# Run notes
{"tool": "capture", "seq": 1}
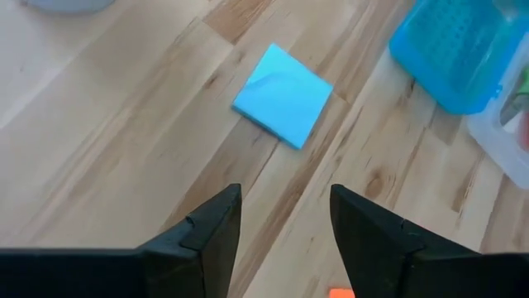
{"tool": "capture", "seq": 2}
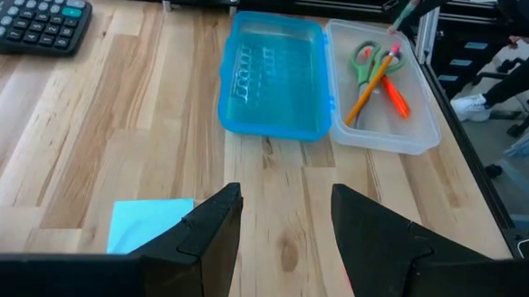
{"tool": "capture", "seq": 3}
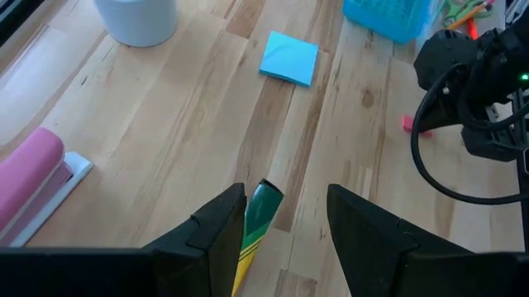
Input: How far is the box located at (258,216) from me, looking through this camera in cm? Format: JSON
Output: {"answer_cm": 24.2}
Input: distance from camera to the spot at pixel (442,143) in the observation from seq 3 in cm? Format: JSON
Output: {"answer_cm": 40.2}
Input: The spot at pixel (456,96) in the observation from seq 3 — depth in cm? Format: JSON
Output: {"answer_cm": 29.6}
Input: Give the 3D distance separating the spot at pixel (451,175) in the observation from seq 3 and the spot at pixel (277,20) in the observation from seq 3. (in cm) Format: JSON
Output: {"answer_cm": 35.5}
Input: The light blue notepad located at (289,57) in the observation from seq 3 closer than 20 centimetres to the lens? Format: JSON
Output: {"answer": false}
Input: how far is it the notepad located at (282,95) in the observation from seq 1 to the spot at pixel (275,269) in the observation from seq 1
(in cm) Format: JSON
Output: {"answer_cm": 16.1}
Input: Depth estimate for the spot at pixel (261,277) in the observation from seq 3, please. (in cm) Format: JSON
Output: {"answer_cm": 29.5}
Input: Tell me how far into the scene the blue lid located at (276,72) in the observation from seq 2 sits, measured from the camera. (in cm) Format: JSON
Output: {"answer_cm": 42.8}
